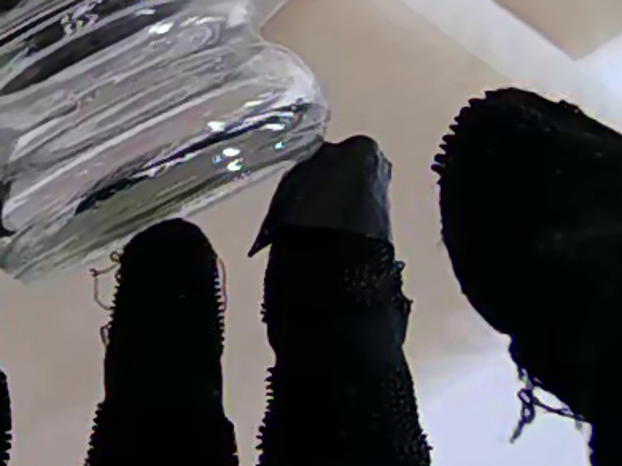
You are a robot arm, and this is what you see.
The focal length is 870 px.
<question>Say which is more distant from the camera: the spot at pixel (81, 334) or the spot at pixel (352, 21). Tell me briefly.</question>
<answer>It's the spot at pixel (352, 21).</answer>
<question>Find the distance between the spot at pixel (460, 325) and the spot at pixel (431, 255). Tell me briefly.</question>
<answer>It's about 3.6 centimeters.</answer>
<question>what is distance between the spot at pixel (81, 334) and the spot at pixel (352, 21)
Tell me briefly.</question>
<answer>The distance is about 22.4 centimeters.</answer>
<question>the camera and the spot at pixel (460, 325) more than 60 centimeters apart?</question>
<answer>No</answer>
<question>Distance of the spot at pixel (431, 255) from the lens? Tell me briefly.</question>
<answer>Estimated at 46.3 centimeters.</answer>
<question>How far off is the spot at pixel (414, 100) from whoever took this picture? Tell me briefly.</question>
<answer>Depth: 48.3 centimeters.</answer>
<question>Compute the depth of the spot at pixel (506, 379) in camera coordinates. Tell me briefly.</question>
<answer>About 46.2 centimeters.</answer>
